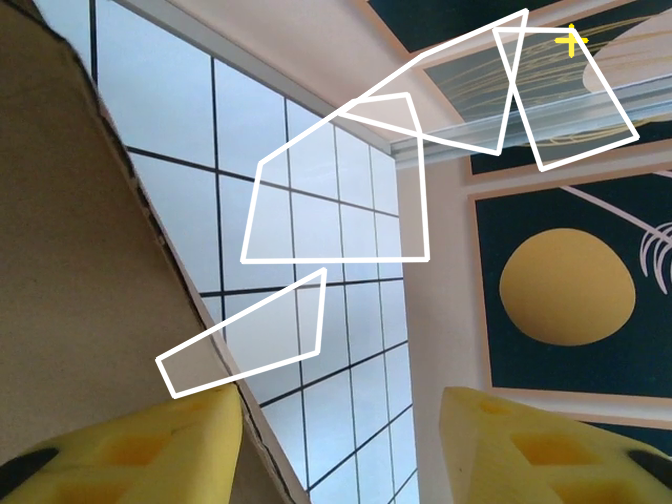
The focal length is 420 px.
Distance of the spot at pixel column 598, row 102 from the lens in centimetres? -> It's 58.0 centimeters away.
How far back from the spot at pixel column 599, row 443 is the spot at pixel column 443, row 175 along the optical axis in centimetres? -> My estimate is 65.3 centimeters.
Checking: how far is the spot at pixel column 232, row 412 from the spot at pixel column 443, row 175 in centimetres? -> Approximately 68.8 centimeters.
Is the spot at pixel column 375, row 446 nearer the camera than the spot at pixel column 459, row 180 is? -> Yes.
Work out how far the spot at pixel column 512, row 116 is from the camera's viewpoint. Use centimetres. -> Estimated at 63.1 centimeters.
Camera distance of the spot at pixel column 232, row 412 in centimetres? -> Somewhere near 8.7 centimeters.
